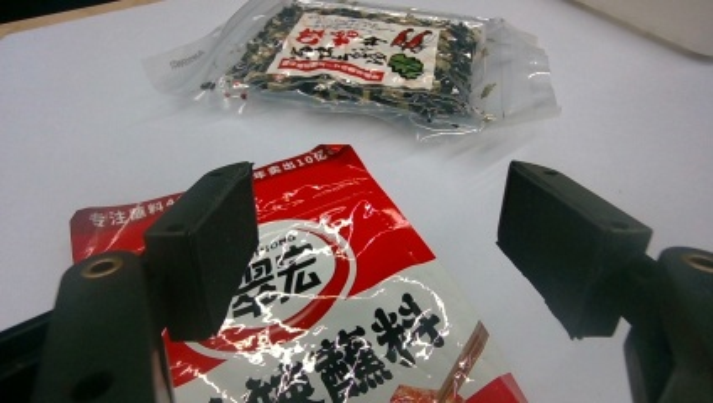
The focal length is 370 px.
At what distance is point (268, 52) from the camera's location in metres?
0.279

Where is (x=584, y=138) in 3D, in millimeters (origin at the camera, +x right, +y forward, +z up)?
(156, 248, 43)

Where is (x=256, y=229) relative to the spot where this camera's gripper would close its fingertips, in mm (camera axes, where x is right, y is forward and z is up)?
(-35, 2, -13)

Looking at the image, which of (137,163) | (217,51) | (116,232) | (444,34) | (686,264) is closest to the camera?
(686,264)

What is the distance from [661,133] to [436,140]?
16.2cm

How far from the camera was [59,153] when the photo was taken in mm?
228

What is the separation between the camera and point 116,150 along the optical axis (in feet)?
0.755

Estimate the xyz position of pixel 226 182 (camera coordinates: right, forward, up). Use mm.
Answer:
(-34, 94, 5)

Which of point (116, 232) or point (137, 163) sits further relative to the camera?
point (137, 163)

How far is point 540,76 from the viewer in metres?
0.250

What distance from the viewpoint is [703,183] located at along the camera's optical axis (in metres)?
0.224

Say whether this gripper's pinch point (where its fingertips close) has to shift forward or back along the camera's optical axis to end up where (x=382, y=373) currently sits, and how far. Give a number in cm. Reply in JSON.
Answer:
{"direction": "forward", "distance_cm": 3.7}

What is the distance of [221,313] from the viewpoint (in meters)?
0.084

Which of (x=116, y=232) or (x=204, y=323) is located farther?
(x=116, y=232)

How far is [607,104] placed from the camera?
27.3 cm

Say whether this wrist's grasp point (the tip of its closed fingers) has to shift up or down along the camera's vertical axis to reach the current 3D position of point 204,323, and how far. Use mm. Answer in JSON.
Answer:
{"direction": "down", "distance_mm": 31}

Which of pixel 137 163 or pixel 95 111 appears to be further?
pixel 95 111

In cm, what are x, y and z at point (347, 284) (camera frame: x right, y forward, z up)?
(-0.4, 17.0, -3.9)

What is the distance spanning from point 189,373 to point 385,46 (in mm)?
254

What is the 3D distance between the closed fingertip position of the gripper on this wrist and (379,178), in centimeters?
11.3

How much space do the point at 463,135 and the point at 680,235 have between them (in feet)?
0.434

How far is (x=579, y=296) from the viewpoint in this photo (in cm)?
8.0

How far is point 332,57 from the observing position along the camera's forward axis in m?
0.270

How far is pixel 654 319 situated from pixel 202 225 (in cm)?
8.8

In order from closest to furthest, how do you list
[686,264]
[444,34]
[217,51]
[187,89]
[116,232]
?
[686,264]
[116,232]
[187,89]
[217,51]
[444,34]

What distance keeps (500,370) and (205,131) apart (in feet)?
0.717

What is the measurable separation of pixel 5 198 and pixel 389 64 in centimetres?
25.0
